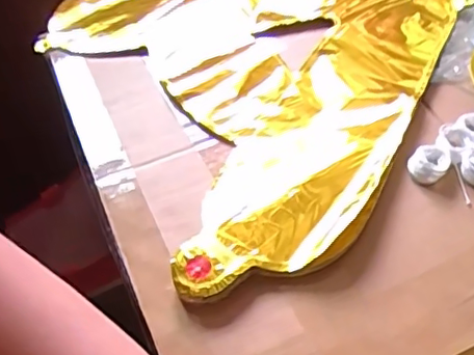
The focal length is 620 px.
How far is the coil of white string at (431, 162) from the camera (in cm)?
42.8
